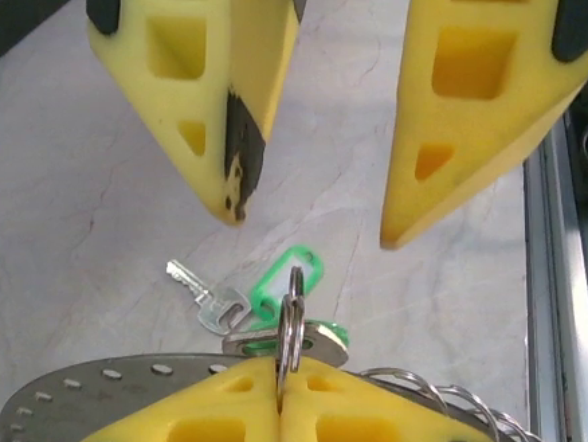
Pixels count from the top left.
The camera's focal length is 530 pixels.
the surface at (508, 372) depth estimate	0.250 meters
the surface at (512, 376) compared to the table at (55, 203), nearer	the surface at (512, 376)
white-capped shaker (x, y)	no white-capped shaker visible
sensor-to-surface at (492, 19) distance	0.071 meters
